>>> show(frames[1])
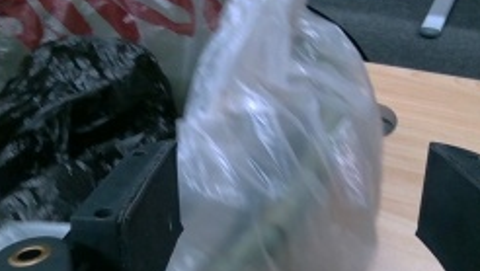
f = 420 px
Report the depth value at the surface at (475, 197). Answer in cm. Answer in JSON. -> {"answer_cm": 7.7}
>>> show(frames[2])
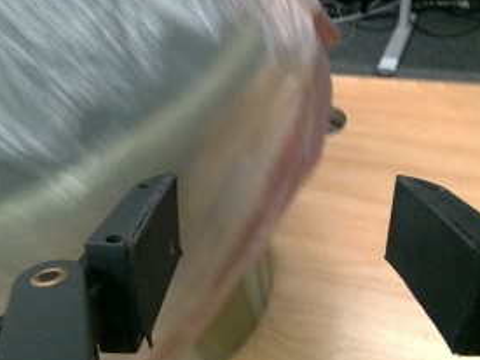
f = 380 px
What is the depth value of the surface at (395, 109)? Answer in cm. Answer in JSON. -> {"answer_cm": 38.3}
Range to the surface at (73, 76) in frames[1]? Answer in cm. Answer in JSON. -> {"answer_cm": 22.6}
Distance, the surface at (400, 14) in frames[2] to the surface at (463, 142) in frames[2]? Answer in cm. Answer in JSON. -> {"answer_cm": 148.5}
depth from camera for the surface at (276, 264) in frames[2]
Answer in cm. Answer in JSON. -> {"answer_cm": 29.4}
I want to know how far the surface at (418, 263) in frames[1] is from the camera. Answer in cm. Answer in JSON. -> {"answer_cm": 29.8}
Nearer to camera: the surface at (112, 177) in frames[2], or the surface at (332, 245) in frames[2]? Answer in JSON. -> {"answer": "surface at (112, 177) in frames[2]"}
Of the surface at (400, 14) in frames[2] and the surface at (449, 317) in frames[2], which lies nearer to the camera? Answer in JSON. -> {"answer": "surface at (449, 317) in frames[2]"}
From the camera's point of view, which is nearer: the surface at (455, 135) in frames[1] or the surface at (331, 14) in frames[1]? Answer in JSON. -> {"answer": "surface at (455, 135) in frames[1]"}
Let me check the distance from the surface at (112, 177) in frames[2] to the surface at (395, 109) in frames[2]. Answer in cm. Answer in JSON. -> {"answer_cm": 34.6}
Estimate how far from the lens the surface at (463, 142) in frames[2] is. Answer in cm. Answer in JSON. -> {"answer_cm": 33.5}
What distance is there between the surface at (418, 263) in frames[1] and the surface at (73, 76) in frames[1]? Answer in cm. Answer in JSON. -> {"answer_cm": 26.0}
